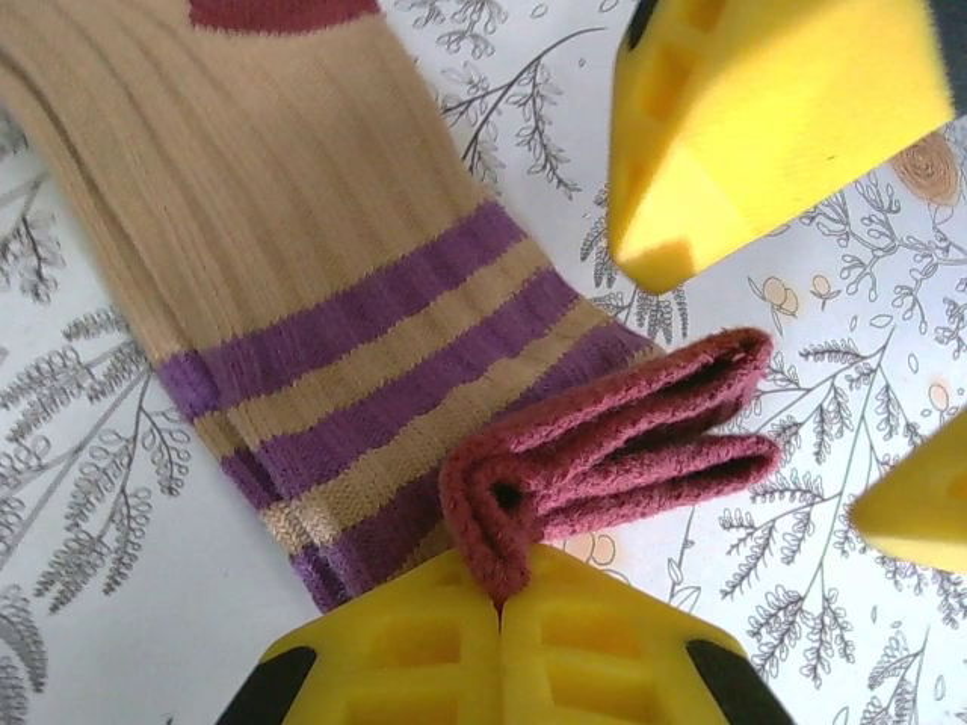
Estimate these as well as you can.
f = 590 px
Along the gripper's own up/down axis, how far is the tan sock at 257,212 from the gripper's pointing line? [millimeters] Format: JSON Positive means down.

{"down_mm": -47}

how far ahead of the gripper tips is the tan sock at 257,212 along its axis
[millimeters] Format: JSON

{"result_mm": 54}

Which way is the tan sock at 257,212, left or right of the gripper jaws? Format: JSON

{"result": "left"}

